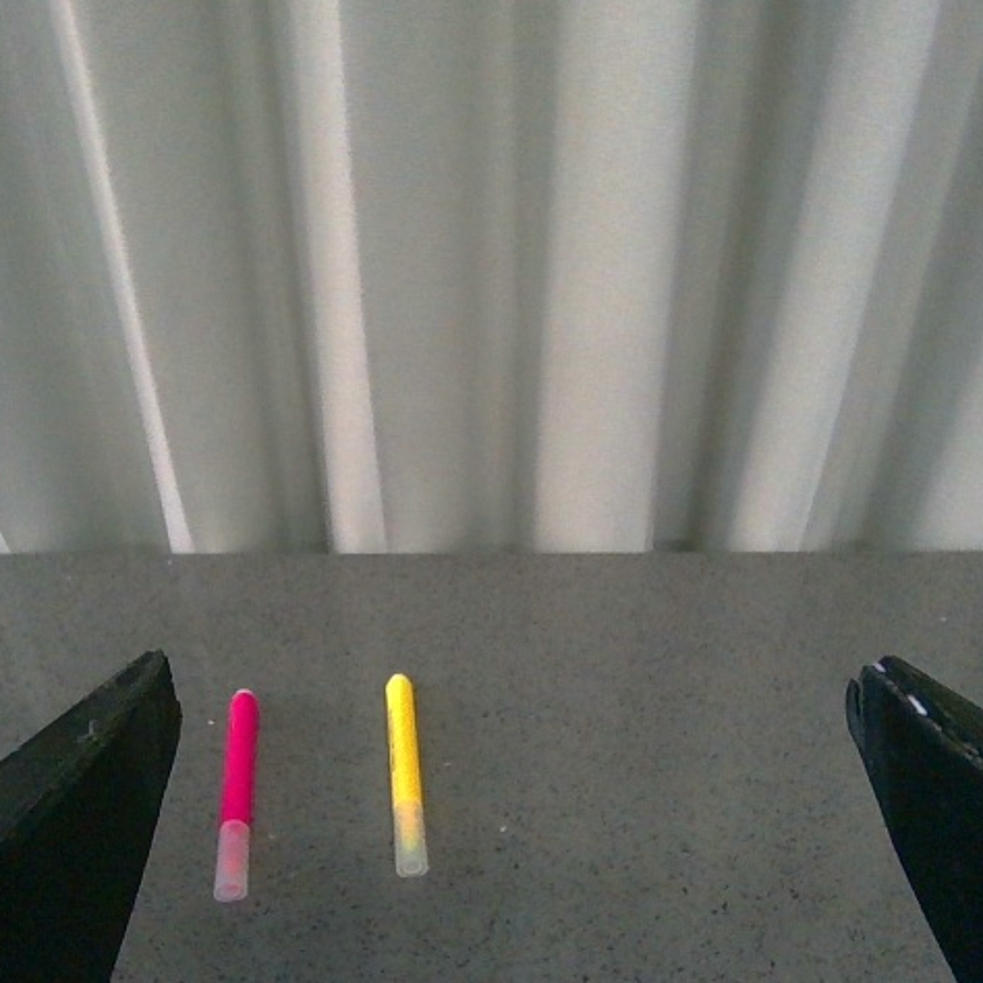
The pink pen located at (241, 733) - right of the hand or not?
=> no
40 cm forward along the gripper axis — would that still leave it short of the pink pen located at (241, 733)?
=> no
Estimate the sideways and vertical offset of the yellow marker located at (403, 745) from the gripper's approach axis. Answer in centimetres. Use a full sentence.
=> The alignment correction needed for the yellow marker located at (403, 745) in gripper coordinates is 2.7 cm to the left and 28.2 cm down.
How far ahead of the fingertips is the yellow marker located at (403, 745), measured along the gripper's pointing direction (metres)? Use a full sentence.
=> In the gripper's forward direction, the gap from the tips to the yellow marker located at (403, 745) measures 0.253 m.
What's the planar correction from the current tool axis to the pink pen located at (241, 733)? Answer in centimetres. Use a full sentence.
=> Aligning the claw with the pink pen located at (241, 733) in the gripper's frame takes 11.9 cm to the left and 28.1 cm down.
